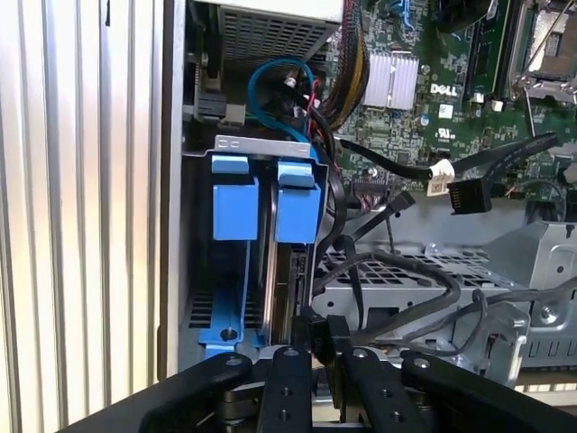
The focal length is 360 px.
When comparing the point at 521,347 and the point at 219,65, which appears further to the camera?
the point at 521,347

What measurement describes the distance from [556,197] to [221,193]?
360mm

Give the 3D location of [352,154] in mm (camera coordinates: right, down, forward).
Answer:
(55, -57, 311)

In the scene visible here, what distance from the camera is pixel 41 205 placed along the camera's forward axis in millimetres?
296

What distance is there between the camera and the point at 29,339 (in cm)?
31.6

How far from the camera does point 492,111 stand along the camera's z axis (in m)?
0.324

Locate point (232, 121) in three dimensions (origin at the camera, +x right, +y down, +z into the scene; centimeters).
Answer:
(-3.4, -5.8, 21.0)

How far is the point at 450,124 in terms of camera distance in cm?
32.0

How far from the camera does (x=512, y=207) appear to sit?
0.364 meters

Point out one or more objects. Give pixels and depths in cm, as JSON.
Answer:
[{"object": "black plug", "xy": [315, 323], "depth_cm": 15.7}, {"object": "disk", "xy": [290, 280], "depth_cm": 18.3}]

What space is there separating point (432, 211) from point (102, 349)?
341 millimetres

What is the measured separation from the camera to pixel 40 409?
0.329 m

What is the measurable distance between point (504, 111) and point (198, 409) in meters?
0.355

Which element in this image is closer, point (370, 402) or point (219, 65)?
point (370, 402)

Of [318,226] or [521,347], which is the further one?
[521,347]

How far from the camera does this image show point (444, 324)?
0.836ft

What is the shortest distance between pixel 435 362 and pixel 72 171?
0.999 ft

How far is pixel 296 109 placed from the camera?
235mm
